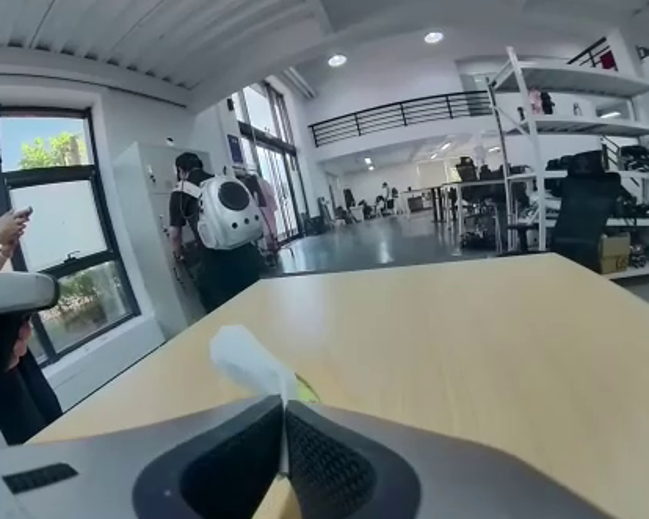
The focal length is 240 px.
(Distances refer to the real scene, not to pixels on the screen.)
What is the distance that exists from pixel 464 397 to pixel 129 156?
7.473ft

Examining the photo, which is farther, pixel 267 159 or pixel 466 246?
pixel 267 159

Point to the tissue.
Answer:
(250, 359)

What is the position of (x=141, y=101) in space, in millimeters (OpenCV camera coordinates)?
(-1792, -1700, 1794)

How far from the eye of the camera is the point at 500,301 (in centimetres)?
41.2

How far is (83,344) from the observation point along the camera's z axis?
1304 millimetres

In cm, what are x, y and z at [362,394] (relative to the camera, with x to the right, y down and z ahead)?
(5.1, 16.4, 26.4)

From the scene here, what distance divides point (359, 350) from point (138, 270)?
7.101 ft

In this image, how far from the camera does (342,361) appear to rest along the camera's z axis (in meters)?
0.336

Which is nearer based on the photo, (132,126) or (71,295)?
(71,295)

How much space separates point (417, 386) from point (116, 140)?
2664 mm

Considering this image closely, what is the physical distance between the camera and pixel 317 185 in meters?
5.367

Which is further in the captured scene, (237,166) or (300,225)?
(300,225)

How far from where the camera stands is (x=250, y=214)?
129.4cm

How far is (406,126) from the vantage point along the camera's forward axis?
191.62 inches

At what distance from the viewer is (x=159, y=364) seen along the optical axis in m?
0.363

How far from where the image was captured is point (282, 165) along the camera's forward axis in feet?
16.109

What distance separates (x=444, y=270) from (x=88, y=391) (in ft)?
7.725
